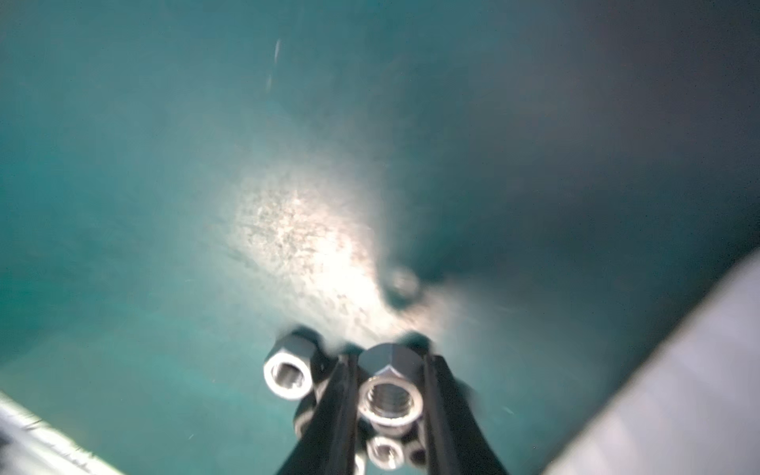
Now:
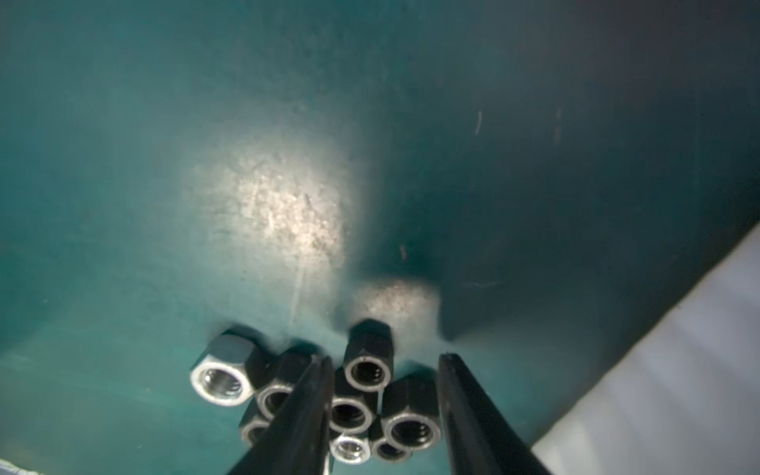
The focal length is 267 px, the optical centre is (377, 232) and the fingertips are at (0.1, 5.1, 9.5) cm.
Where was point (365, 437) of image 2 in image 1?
[399, 440]
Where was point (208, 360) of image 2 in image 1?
[280, 354]
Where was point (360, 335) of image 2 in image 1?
[401, 345]
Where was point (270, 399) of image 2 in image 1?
[324, 392]
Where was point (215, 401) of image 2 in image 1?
[281, 392]
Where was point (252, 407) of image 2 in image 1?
[307, 401]
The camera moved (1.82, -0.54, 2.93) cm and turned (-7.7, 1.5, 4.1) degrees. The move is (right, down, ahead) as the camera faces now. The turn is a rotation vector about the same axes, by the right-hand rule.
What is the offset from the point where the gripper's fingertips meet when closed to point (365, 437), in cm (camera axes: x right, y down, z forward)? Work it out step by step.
In image 1: (399, 440)
Lens distortion: small
With the camera's turn undone = (399, 440) rotated by (7.7, -1.5, -4.1) degrees = (403, 386)
Shift in y = 386 − 437 = -51 px
Pixels from centre = 386 − 232 = 154 px
Depth = (focal length × move down − pixels from centre × move ahead) ÷ shift = (267 × (-0.54) − 154 × 2.93) ÷ (-51) = (-144.18 − 451.22) ÷ (-51) = -595.4 ÷ (-51) = 11.7 cm
Right of the camera ≈ -0.5 cm
Down from the camera ≈ 8.4 cm
Offset = (right, down, depth) − fingertips = (-0.5, 8.4, 11.7) − (0.1, 5.1, 9.5) = (-0.6, 3.3, 2.2) cm
Between the fingers? no
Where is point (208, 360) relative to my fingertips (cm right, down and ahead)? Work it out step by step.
In image 1: (280, 354)
Lens distortion: small
With the camera's turn undone = (280, 354) rotated by (7.7, -1.5, -4.1) degrees = (285, 320)
Shift in x = 285 − 208 = 77 px
Pixels from centre = 285 − 377 = -92 px
Depth = (focal length × move right − pixels from centre × move ahead) ÷ shift = (267 × 1.82 − (-92) × 2.93) ÷ 77 = (485.94 − (-269.56)) ÷ 77 = 755.5 ÷ 77 = 9.8 cm
Right of the camera ≈ -6.3 cm
Down from the camera ≈ 4.4 cm
Offset = (right, down, depth) − fingertips = (-6.3, 4.4, 9.8) − (0.1, 5.1, 9.5) = (-6.4, -0.7, 0.3) cm
Between the fingers? no
